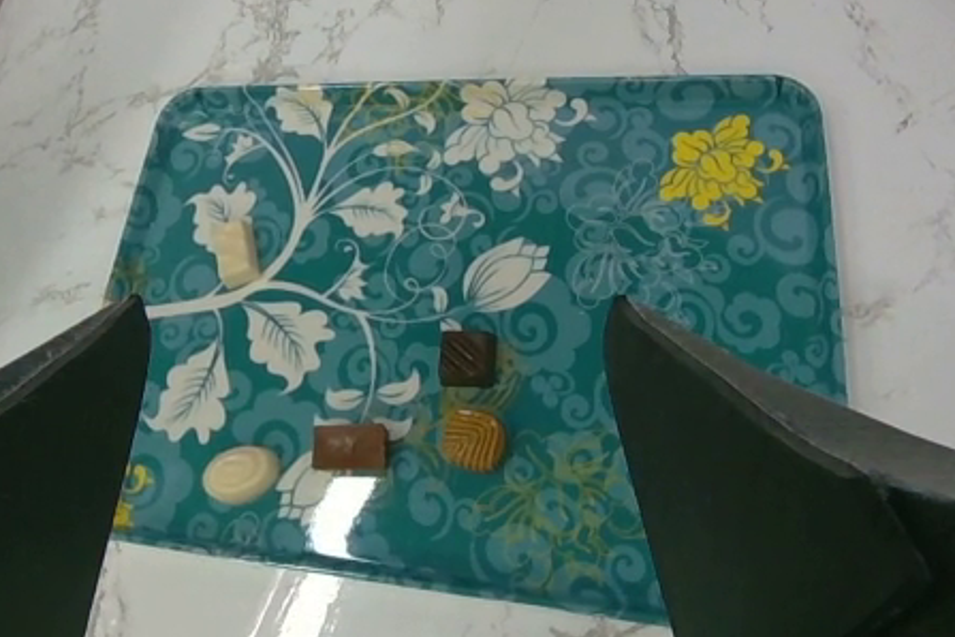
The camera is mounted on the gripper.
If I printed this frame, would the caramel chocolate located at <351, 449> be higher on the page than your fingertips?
no

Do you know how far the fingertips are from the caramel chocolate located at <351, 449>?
10.4 inches

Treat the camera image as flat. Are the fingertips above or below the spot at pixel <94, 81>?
below

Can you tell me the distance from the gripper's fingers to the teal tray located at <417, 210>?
12.3 inches

